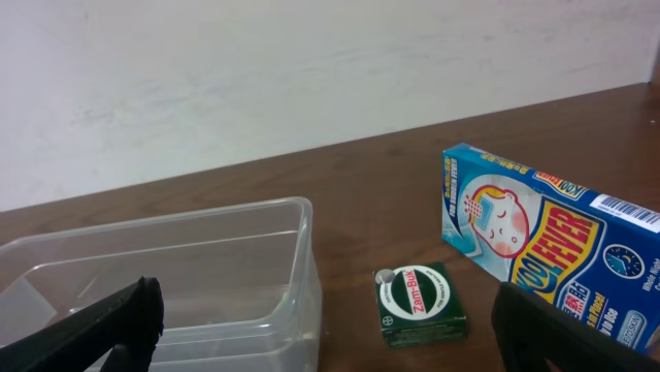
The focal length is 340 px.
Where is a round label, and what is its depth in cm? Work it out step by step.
Position in the image: (414, 295)
Opposite edges: (380, 292), (449, 292)
Size in the image = 449 − 380 = 69 px
True size ≈ 5.5 cm
Distance = focal length × true size / size in the image = 340 × 5.5 / 69 = 27.1 cm
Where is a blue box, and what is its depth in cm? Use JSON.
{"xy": [564, 241], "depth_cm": 22.5}
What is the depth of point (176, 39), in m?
0.508
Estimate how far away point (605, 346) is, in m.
0.061
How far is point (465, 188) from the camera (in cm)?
29.7
